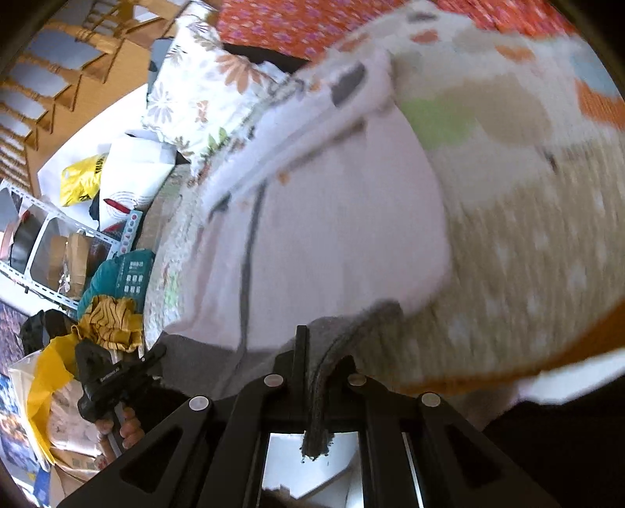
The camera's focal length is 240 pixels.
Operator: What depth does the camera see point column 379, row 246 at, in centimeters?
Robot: 17.6 centimeters
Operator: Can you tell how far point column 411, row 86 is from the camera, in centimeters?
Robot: 21.2 centimeters
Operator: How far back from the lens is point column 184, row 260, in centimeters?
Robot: 49.0 centimeters
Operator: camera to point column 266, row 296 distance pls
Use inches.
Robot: 9.7 inches
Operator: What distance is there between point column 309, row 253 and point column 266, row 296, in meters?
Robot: 0.066 meters
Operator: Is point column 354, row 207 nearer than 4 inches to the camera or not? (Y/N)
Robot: N
